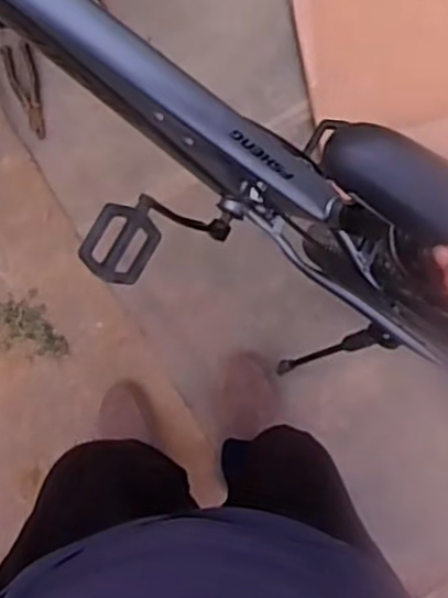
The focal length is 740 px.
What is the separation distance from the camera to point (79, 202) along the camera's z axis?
127.7 centimetres

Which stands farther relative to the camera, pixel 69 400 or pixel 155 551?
pixel 69 400

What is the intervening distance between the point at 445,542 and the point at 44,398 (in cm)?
76.1

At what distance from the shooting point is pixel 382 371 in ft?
4.33

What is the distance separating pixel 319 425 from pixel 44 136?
2.295ft

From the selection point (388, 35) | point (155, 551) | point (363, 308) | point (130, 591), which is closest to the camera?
point (130, 591)

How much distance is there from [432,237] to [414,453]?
3.072 ft

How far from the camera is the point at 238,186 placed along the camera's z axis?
94.4cm

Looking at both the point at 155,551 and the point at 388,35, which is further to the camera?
the point at 388,35

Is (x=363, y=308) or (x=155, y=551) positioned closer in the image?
(x=155, y=551)

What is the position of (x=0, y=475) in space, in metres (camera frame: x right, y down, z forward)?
(-0.400, 0.315, 1.311)

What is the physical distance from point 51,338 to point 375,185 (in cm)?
92.4

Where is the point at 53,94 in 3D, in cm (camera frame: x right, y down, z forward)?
(-29.1, -34.9, 124.9)

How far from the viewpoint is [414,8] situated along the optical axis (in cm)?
122.6

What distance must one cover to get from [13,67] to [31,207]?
23.7 centimetres

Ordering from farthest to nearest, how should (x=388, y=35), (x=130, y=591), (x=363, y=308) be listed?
(x=388, y=35)
(x=363, y=308)
(x=130, y=591)

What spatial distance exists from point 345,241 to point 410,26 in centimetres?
63.9

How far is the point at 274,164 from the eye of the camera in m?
0.69

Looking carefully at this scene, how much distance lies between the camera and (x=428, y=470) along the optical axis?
1336 millimetres

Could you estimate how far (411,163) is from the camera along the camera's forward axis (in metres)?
0.47

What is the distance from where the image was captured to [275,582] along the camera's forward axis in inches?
17.02

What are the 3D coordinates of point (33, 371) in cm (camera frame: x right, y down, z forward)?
(-34.0, 13.0, 131.0)

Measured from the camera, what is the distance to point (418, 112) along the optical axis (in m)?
1.27
